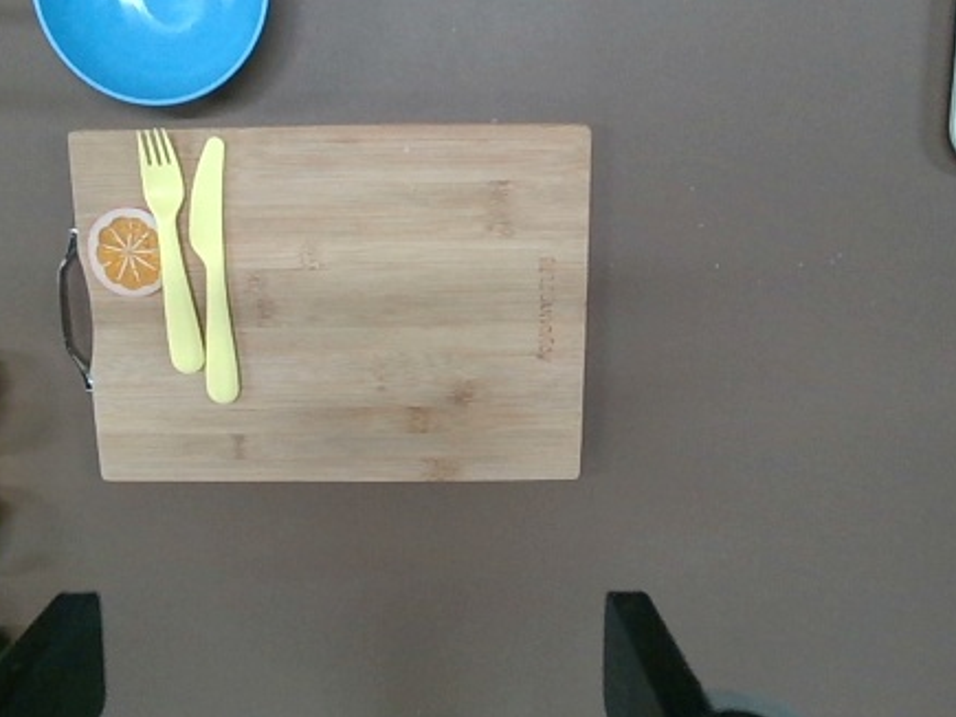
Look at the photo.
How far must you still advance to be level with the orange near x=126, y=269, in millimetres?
390 millimetres forward.
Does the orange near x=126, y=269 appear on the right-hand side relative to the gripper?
no
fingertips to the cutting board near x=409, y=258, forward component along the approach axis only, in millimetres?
That'd be 391 millimetres.
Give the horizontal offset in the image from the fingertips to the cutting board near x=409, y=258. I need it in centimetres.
Close to 1.0 centimetres right.
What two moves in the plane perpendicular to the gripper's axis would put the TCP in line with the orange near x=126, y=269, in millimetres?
Move 173 millimetres left and 41 millimetres up.
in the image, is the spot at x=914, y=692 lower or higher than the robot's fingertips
In the image, the spot at x=914, y=692 appears lower than the robot's fingertips.
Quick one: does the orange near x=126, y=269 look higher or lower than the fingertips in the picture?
The orange near x=126, y=269 is higher in the picture.
